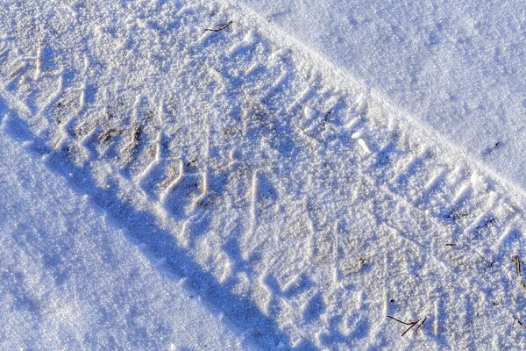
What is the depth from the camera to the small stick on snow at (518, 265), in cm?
116.1
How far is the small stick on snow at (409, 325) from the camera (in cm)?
116.1
